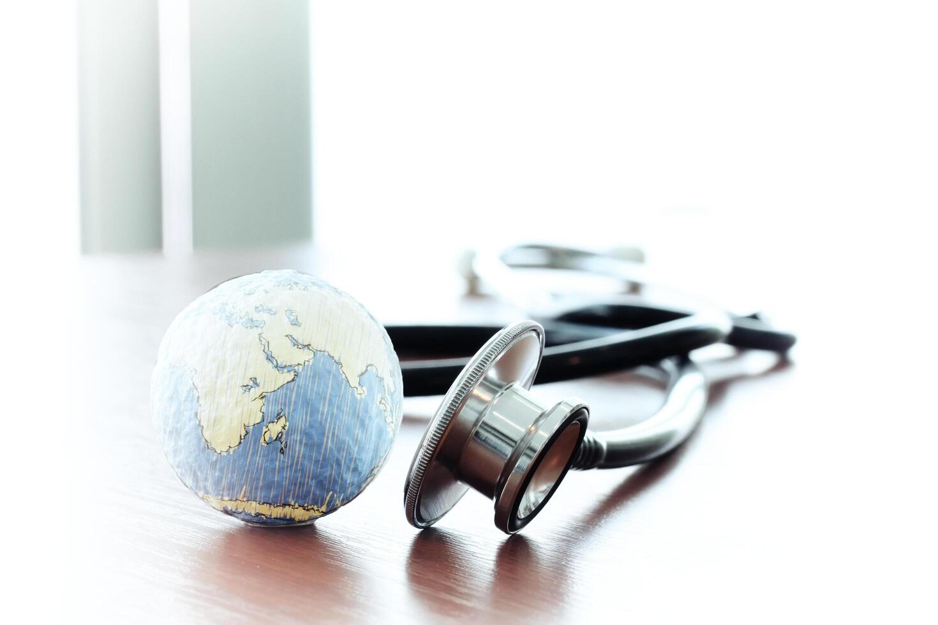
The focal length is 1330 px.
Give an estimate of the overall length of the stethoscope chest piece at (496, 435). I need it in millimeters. Approximately 45 mm
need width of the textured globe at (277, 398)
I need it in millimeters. Approximately 51 mm
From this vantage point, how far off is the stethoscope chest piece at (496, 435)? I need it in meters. Approximately 0.265 m
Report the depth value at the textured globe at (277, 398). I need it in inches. Approximately 10.3 in
